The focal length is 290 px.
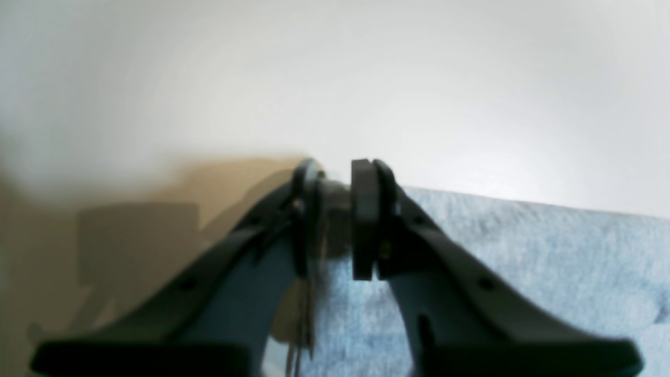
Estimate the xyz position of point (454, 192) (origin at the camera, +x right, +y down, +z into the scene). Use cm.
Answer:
(5.8, 0.1, 14.4)

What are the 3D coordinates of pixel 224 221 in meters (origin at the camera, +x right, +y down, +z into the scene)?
(-0.056, 0.014, 0.136)

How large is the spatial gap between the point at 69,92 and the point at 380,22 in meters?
0.15

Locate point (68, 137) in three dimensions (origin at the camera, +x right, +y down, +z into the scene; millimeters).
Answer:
(-123, -24, 127)

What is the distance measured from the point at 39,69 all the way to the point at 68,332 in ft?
0.41

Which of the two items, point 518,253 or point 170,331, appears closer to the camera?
point 170,331

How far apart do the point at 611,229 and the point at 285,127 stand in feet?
0.59

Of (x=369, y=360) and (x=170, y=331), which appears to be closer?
(x=170, y=331)

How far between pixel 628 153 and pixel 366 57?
151mm

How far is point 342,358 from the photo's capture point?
5.56 inches

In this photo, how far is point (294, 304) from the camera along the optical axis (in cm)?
13.5

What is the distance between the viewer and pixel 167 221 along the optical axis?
136mm

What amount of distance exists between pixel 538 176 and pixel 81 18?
23.1 centimetres

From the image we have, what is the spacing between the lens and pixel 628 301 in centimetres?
15.5

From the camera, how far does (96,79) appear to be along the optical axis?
12.7 cm

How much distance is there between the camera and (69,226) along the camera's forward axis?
0.434 ft

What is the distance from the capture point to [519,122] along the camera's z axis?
0.14 meters

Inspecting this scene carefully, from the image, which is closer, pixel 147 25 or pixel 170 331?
pixel 170 331

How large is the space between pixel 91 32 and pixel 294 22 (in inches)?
3.58

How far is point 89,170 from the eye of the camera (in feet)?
0.42

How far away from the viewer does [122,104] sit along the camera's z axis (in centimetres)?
12.8
